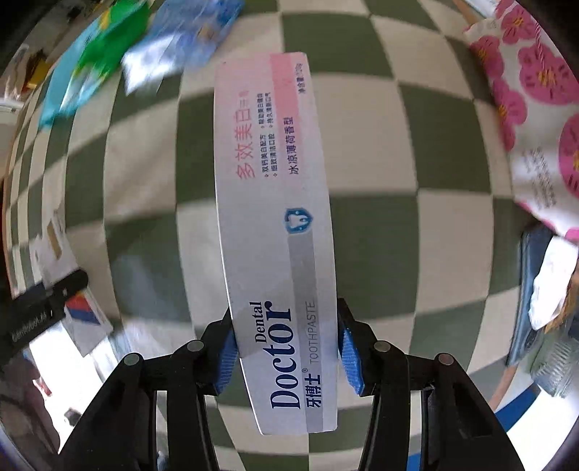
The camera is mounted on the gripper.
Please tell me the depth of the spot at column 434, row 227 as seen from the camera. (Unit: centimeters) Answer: About 16.2 centimeters.
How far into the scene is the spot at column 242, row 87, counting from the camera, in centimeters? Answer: About 8.6 centimeters.
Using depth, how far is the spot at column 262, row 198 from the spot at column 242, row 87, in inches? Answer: About 2.3 inches.
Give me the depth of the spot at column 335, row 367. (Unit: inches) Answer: About 3.9 inches.
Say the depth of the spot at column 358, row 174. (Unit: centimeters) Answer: About 16.1 centimeters.
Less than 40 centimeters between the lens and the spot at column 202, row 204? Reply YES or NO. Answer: YES.
